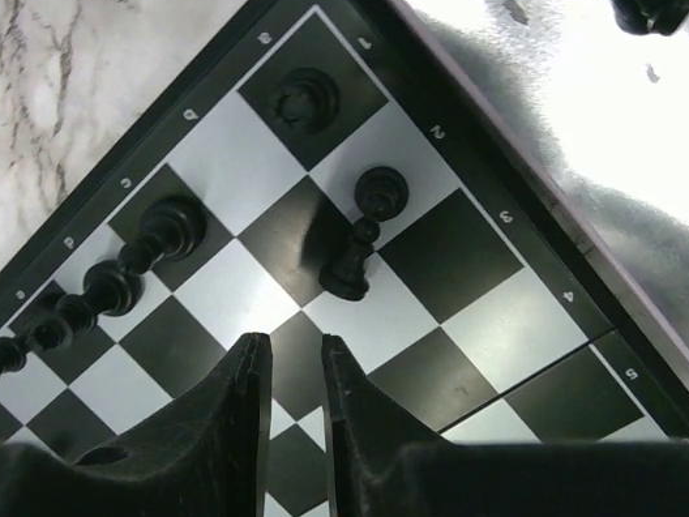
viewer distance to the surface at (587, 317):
17.5 centimetres
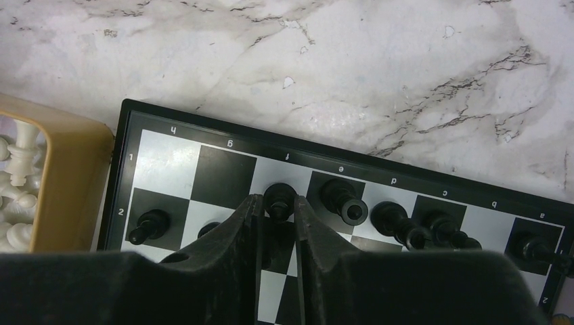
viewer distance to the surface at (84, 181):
15.6 centimetres
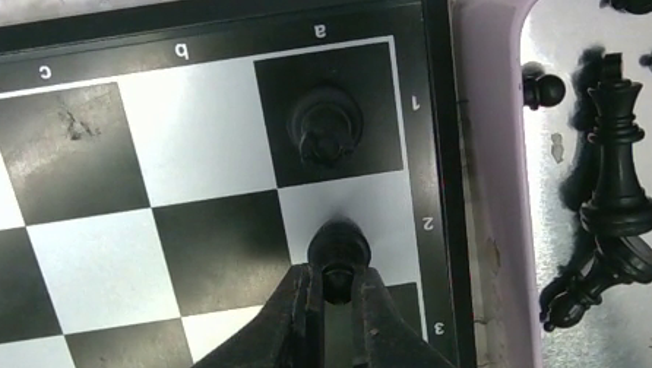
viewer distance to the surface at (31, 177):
15.7 centimetres
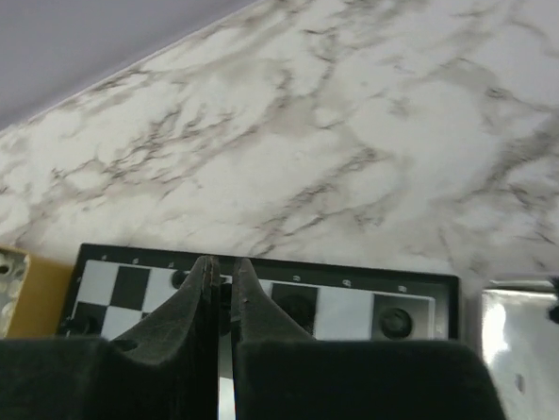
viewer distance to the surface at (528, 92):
27.7 centimetres
